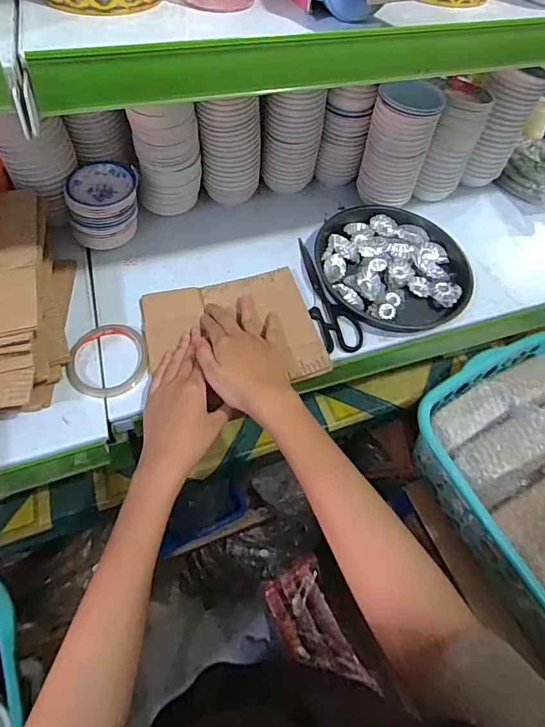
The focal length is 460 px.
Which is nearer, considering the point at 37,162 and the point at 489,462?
the point at 37,162

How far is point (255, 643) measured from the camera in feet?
4.728

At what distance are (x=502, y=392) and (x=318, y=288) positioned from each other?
30.9 cm

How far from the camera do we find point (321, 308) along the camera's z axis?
0.622 m

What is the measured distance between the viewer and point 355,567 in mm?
468

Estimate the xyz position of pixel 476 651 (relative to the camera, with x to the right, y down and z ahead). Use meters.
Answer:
(0.137, 0.182, 0.390)

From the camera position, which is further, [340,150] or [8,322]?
[340,150]

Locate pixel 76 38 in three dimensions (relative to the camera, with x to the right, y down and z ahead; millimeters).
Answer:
(-141, -232, 273)

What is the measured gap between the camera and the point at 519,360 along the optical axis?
76.3 centimetres

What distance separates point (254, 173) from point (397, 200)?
232mm

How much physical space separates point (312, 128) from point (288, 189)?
12.6cm

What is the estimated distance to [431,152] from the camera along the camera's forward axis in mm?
646

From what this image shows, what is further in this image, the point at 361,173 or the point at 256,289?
the point at 361,173

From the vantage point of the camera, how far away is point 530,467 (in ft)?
2.198

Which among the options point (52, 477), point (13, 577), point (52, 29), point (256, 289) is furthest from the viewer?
point (13, 577)

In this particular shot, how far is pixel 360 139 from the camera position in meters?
0.649

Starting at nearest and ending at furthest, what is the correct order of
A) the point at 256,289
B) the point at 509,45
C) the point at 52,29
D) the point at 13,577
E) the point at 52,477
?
the point at 52,29
the point at 509,45
the point at 52,477
the point at 256,289
the point at 13,577

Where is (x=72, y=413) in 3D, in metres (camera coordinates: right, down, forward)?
(-0.221, 0.043, 0.528)

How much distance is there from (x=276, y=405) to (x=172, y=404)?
0.107 meters

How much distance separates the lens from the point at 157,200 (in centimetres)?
62.7

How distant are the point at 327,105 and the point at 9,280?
478 mm

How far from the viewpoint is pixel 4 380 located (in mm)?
468

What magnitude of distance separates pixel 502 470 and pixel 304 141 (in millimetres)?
516
